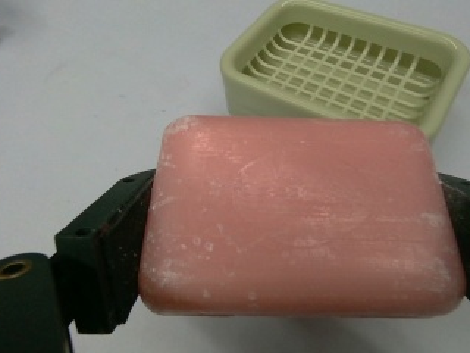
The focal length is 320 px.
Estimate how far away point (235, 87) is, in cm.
17.8
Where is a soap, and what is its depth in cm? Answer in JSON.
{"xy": [300, 216], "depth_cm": 7.4}
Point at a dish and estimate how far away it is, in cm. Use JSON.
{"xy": [351, 62], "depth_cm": 19.2}
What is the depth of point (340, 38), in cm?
20.0
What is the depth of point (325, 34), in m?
0.204
